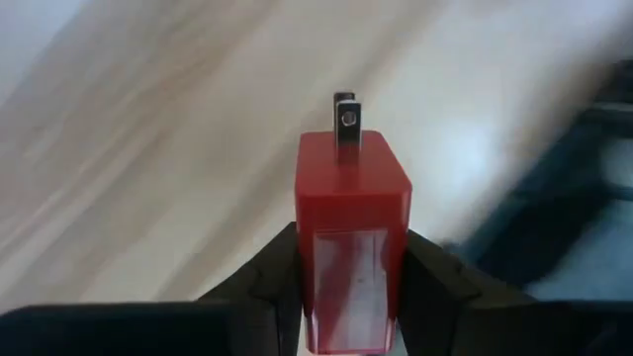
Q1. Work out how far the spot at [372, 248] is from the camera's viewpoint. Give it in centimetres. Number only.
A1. 8.2

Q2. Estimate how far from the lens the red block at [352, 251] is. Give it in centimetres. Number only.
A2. 8.2

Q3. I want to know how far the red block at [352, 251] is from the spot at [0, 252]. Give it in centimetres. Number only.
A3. 14.1

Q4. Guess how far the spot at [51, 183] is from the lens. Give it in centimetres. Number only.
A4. 12.5

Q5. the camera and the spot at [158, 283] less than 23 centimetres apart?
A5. yes

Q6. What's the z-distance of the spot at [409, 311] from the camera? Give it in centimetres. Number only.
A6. 8.0

